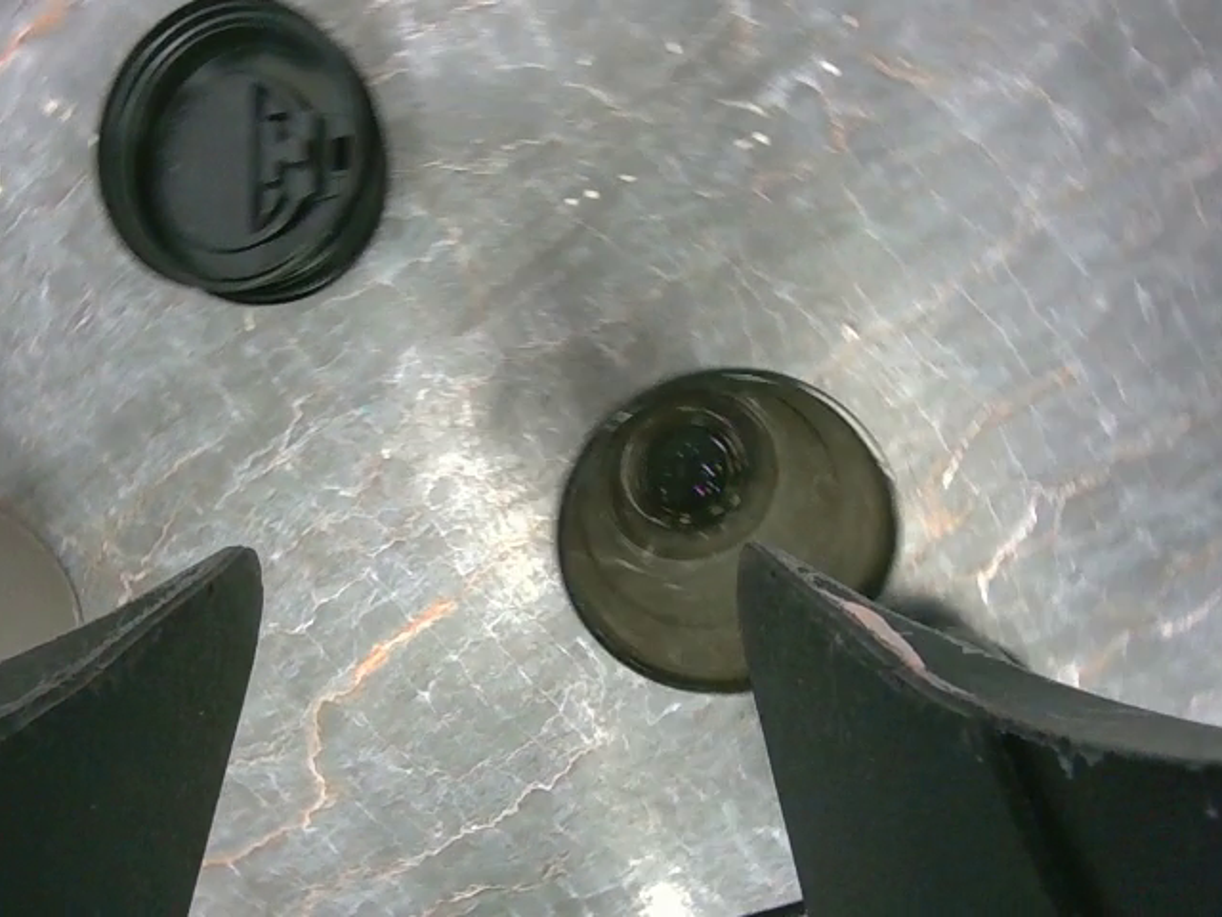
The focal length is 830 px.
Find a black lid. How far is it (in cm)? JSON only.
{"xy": [241, 151], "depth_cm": 26.6}
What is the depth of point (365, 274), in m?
0.307
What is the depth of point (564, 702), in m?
0.329
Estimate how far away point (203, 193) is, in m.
0.271
